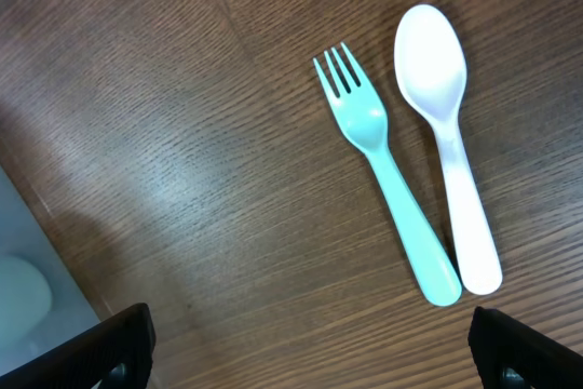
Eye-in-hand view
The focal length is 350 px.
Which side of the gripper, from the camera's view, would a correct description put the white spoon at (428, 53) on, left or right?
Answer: right
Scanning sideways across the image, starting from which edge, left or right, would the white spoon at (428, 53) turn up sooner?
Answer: right
